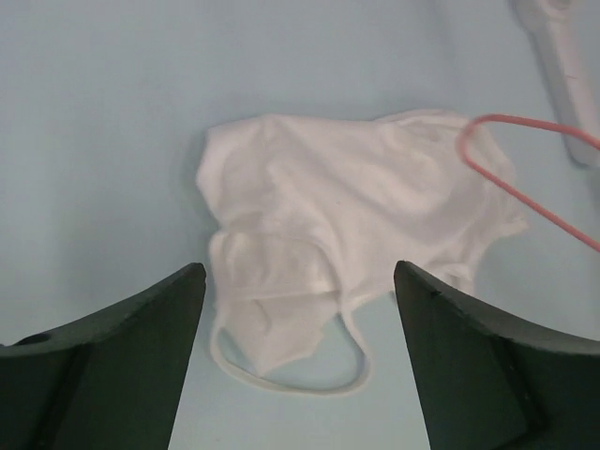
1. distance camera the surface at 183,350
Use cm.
12.0 centimetres
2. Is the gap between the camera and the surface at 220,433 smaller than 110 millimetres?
No
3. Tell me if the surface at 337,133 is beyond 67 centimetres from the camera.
No
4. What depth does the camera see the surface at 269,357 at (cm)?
25.0 centimetres
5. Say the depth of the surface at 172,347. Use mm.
110 millimetres
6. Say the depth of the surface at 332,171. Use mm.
290 millimetres
